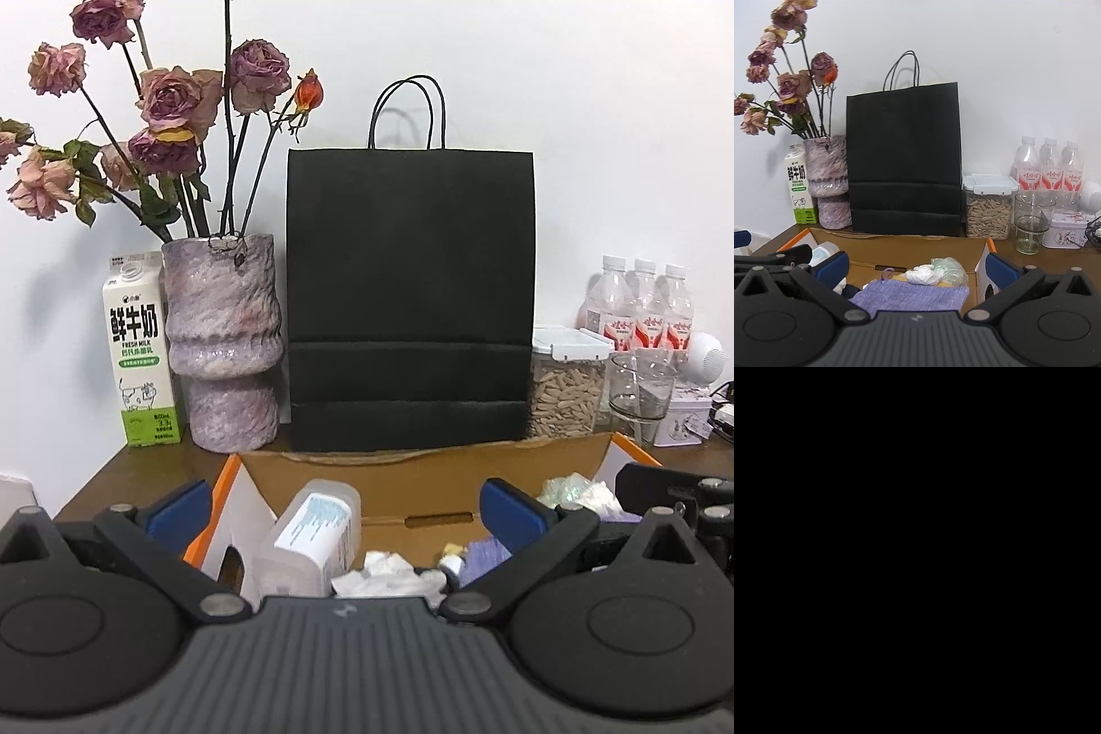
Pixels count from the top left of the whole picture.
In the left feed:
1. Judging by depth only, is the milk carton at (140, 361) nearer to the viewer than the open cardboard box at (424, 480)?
no
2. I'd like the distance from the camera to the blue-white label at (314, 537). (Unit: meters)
Its depth is about 0.226 m.
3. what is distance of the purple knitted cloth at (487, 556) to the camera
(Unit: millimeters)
Maybe 230 mm.
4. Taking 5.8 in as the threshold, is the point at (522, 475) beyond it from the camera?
yes
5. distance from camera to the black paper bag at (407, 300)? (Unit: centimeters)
Estimated at 41.6 cm.
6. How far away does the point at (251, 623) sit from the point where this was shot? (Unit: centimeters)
It's roughly 5.2 cm from the lens.
